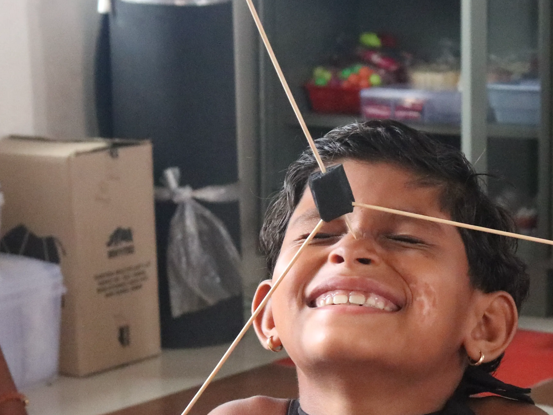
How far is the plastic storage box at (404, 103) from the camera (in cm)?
378.3
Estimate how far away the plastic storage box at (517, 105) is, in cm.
353.9
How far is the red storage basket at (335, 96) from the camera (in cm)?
402.0
